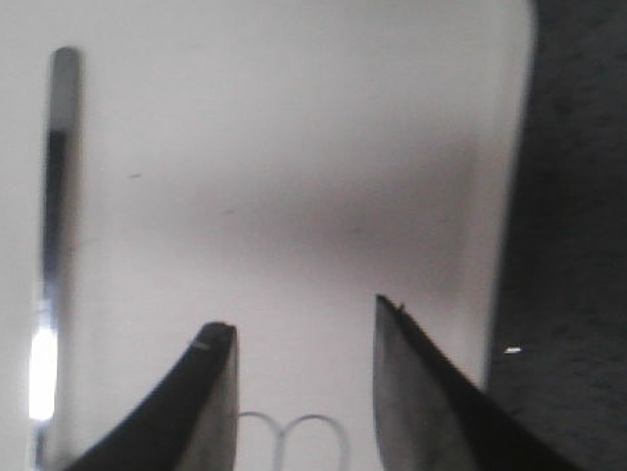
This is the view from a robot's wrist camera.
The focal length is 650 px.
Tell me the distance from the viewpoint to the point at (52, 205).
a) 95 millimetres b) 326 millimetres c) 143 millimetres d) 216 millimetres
d) 216 millimetres
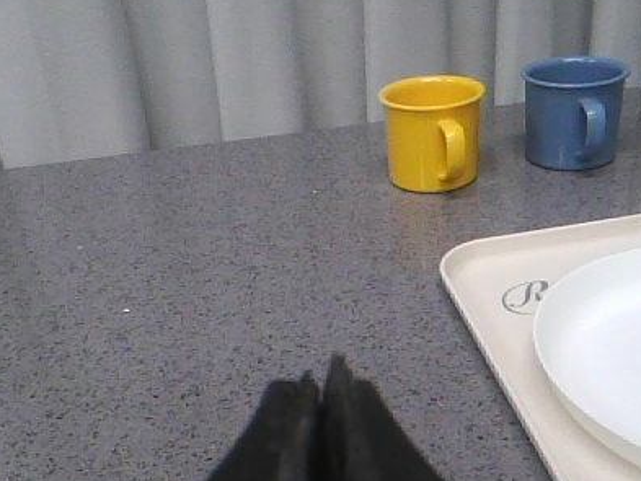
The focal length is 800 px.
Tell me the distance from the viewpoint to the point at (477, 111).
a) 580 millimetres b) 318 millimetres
a) 580 millimetres
